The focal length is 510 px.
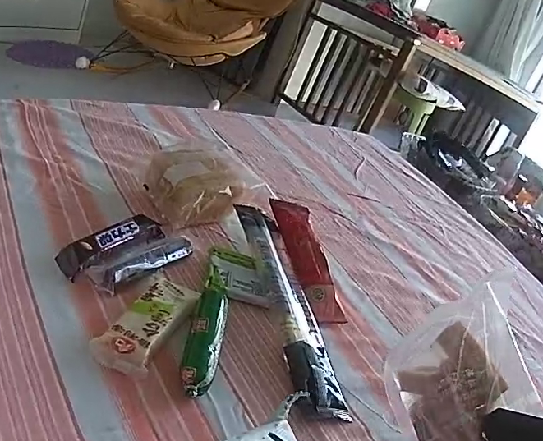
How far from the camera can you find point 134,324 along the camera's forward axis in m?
0.317

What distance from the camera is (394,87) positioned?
7.004 feet

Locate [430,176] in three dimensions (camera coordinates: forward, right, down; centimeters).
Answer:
(108.1, 34.8, -10.7)

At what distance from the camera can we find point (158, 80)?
2372 millimetres

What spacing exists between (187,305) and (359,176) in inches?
18.59

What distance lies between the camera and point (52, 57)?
2272 mm

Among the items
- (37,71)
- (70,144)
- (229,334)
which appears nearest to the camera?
(229,334)

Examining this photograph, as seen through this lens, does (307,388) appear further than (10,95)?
No

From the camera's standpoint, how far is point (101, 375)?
291mm

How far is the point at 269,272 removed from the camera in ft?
1.354

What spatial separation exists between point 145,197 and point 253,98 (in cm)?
226.8

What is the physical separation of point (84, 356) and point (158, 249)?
0.121 m

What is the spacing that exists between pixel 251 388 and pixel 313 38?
2490mm

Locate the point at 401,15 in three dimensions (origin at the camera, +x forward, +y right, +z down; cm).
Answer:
(243.9, 66.5, -109.8)

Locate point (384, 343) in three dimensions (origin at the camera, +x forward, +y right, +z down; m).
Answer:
(0.431, 0.101, 0.106)

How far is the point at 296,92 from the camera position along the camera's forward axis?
8.580 ft

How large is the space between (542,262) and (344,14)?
194.7cm

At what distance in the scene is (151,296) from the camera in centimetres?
34.6

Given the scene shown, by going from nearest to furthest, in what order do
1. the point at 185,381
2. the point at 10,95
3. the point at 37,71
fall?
1. the point at 185,381
2. the point at 10,95
3. the point at 37,71

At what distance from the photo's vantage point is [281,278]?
0.410 m

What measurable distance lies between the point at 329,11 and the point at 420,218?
2.099 metres

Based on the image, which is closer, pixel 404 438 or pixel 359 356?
pixel 404 438

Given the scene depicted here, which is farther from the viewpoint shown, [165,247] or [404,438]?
[165,247]
